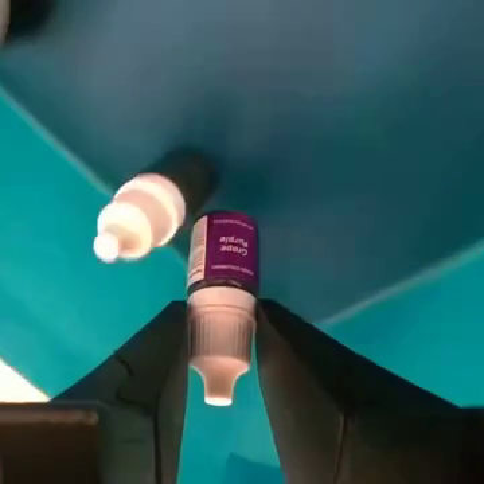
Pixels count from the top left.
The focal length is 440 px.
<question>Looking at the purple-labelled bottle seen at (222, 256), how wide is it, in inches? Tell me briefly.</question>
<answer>The purple-labelled bottle seen at (222, 256) is roughly 0.6 in across.</answer>
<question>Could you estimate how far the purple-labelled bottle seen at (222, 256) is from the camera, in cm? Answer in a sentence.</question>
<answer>The purple-labelled bottle seen at (222, 256) is at a depth of 10.5 cm.</answer>
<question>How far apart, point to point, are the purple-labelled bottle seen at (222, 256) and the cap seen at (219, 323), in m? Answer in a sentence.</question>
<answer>The Euclidean distance from the purple-labelled bottle seen at (222, 256) to the cap seen at (219, 323) measures 0.017 m.</answer>
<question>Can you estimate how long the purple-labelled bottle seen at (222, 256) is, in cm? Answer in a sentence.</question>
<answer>At its longest, the purple-labelled bottle seen at (222, 256) measures roughly 4.7 cm.</answer>
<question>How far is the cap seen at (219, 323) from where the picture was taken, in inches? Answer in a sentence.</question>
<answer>Relative to the camera, the cap seen at (219, 323) sits at a depth of 3.8 in.</answer>
